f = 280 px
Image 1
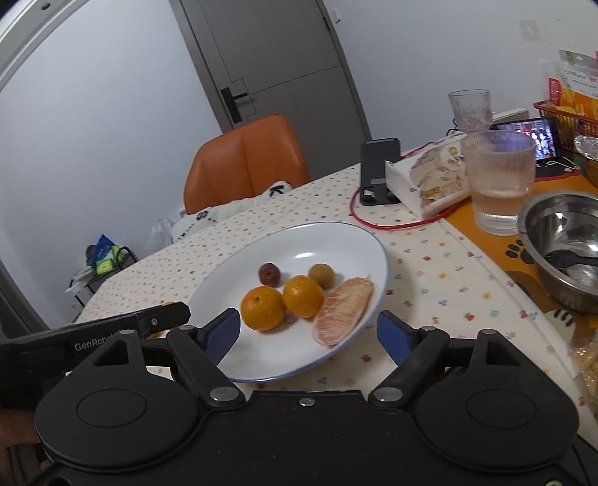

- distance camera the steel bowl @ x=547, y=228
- Roughly 0.190 meters from the viewpoint.
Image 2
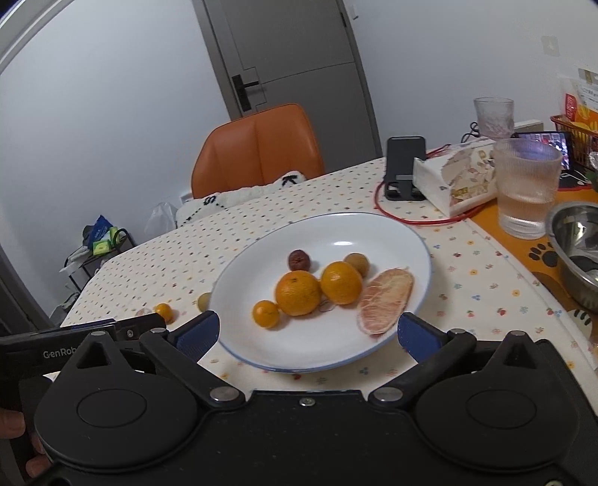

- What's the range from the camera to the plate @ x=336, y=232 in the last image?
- Roughly 0.317 meters.
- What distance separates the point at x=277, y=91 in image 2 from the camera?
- It's 1.496 meters away.
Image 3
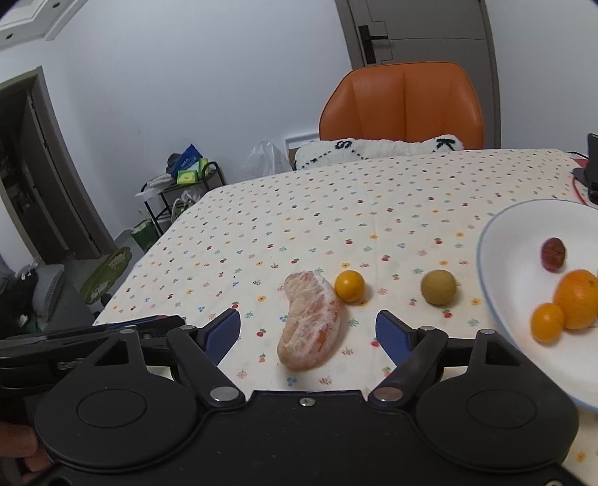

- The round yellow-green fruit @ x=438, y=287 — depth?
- About 0.180 meters.
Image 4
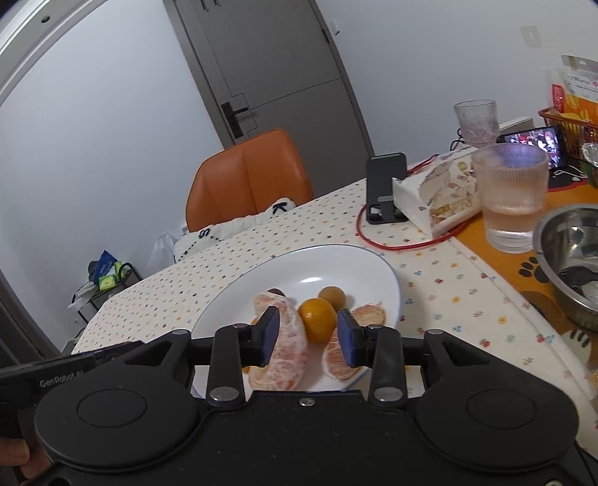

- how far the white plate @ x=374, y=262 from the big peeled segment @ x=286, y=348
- About 0.115 meters apart.
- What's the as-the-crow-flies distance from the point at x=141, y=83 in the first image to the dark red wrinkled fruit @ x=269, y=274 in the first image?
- About 1.774 meters apart.
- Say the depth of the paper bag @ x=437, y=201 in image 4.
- Close to 0.282 meters.
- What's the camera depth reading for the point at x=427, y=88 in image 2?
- Close to 0.984 meters.
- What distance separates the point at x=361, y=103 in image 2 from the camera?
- Estimated at 1.613 meters.
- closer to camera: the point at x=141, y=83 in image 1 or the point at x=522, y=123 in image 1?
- That would be the point at x=522, y=123 in image 1.
